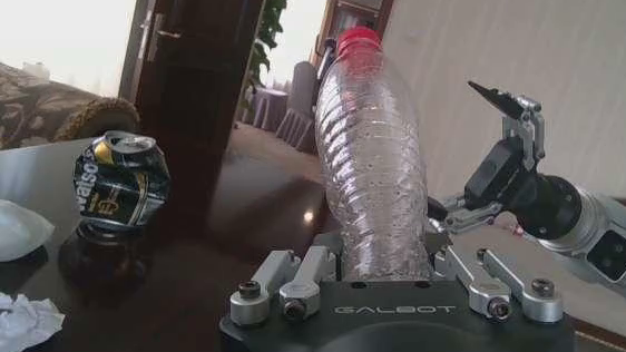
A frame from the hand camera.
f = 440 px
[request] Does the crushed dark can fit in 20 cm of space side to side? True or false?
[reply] true
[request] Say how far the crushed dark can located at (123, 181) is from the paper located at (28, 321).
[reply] ~19.6 cm
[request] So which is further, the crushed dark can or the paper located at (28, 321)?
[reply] the crushed dark can
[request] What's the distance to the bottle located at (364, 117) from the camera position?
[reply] ~21.2 cm
